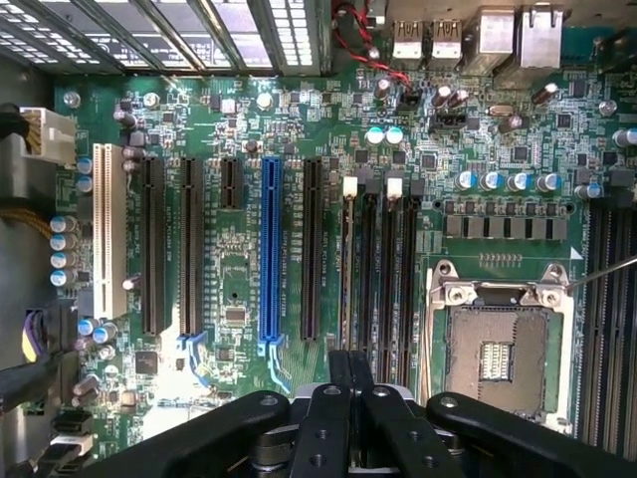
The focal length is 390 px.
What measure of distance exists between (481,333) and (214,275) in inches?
5.53

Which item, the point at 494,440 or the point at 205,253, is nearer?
the point at 494,440

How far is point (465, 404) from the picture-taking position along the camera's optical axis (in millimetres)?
103

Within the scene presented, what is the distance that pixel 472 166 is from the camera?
0.645 feet

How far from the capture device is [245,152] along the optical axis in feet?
0.658

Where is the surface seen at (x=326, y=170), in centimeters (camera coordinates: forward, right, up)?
(20.0, 0.5, 3.7)

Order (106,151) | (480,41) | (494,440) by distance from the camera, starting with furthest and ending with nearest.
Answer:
(106,151) > (480,41) > (494,440)

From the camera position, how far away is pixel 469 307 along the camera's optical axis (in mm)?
198

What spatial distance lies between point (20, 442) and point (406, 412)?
8.41 inches

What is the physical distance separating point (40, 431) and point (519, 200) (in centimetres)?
27.6

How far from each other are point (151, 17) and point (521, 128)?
0.173 metres

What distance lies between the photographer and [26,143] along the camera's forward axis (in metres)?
0.175

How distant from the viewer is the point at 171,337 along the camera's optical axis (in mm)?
207

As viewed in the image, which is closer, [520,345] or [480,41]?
[480,41]

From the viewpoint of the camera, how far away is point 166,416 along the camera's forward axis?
0.680 feet

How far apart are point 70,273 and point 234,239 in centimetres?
8.8

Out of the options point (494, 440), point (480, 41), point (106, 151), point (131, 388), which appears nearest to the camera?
point (494, 440)

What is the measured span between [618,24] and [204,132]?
20.1 centimetres

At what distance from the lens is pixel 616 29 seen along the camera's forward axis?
0.588 ft

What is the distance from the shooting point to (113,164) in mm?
189

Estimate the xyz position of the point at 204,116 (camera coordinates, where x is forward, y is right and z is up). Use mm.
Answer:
(200, -58, 65)

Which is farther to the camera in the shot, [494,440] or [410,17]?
[410,17]

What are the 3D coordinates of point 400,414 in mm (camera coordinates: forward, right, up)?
(97, 21, -43)
